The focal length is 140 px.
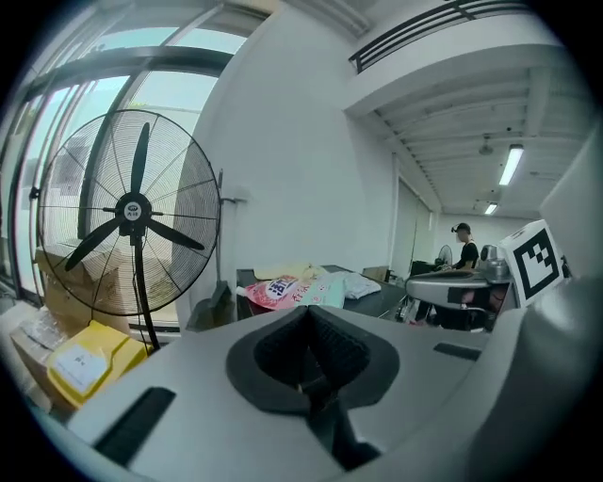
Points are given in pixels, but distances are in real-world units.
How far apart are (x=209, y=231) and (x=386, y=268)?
6.860ft

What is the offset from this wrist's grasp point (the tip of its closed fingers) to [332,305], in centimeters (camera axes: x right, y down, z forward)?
(5.4, 8.6, 16.7)

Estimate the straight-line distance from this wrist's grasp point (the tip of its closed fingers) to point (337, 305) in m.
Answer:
0.197

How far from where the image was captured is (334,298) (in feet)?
0.952

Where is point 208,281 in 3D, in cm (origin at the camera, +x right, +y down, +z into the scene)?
(-53.4, 24.1, 70.8)

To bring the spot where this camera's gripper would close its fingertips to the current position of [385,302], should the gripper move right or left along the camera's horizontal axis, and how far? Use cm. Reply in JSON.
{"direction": "right", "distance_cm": 26.8}

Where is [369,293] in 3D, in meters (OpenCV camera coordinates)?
(0.244, 0.198, 0.471)

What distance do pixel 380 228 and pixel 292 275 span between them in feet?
5.161

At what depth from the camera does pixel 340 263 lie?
1.309 m

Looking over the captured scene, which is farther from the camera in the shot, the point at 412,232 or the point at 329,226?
the point at 412,232

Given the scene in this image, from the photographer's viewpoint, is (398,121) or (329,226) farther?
(398,121)

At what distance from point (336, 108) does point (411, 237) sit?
3.033m

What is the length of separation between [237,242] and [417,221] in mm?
4056

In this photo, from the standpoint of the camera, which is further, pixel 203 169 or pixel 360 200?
pixel 360 200

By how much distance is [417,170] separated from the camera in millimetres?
2310

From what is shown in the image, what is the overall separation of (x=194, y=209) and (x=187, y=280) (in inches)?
13.03

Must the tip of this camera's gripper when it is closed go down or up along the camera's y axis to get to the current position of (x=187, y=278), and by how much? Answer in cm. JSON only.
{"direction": "down", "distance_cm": 12.6}

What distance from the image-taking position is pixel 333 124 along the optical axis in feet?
3.626

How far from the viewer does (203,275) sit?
2.274ft

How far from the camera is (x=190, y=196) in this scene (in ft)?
1.839

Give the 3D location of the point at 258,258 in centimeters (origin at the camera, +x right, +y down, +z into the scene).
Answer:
(-28.4, 12.7, 89.3)

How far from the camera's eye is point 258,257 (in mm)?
892

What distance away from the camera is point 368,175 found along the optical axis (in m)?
1.462

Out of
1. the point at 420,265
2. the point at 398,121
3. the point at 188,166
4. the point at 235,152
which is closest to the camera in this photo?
the point at 188,166

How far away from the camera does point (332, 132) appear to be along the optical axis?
1110mm

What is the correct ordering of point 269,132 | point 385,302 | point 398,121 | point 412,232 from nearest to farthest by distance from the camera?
point 385,302 → point 269,132 → point 398,121 → point 412,232

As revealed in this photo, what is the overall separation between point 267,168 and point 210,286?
810 mm
